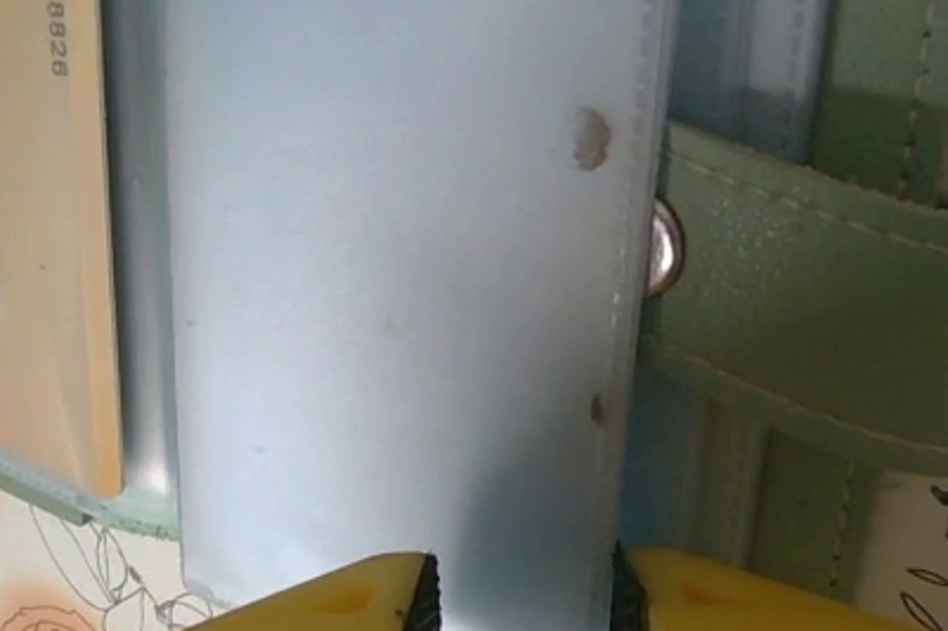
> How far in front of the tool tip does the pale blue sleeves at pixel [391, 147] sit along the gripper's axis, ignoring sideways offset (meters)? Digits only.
0.014
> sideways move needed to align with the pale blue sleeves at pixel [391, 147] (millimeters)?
13 to the left
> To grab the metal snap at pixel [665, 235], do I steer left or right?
right
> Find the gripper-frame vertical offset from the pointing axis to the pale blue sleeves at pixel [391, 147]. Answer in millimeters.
43 up
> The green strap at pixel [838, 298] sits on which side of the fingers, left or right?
right
